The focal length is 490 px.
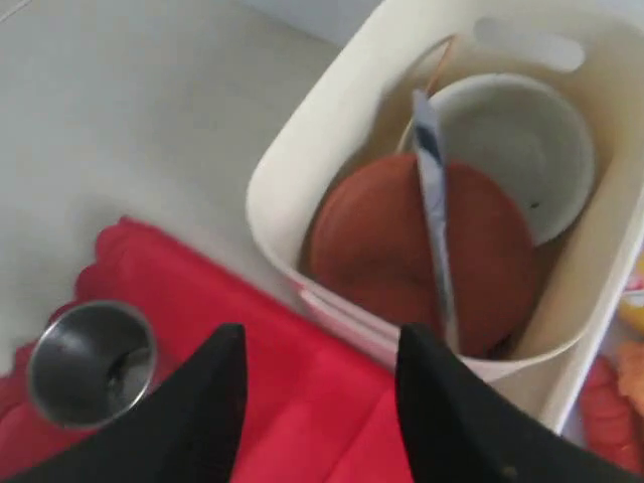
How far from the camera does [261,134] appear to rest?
46.2 centimetres

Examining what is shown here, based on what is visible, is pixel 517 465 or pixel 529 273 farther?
pixel 529 273

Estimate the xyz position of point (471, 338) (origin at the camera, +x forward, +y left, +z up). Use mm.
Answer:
(314, -96, -73)

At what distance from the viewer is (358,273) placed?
34.6 centimetres

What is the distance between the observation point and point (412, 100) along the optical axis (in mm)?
405

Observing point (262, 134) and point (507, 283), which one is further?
point (262, 134)

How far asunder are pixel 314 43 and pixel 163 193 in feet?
0.717

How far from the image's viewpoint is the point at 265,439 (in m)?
0.330

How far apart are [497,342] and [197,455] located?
0.268 metres

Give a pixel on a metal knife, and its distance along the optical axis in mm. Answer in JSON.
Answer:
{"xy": [436, 211], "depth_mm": 332}

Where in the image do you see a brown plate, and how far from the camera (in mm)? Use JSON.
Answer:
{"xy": [401, 252], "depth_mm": 349}

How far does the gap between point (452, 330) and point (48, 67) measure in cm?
48.7

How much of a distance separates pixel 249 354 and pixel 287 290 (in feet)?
0.188

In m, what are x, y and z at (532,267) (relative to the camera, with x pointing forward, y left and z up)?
(0.320, -0.137, -0.029)

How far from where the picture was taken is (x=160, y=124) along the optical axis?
48.0 cm

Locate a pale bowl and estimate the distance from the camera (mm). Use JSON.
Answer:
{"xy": [524, 150], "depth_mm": 371}

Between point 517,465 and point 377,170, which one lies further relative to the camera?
point 377,170

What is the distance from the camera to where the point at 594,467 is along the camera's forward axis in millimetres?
64

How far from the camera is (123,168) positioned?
1.506 feet

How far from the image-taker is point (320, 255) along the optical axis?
0.347 meters
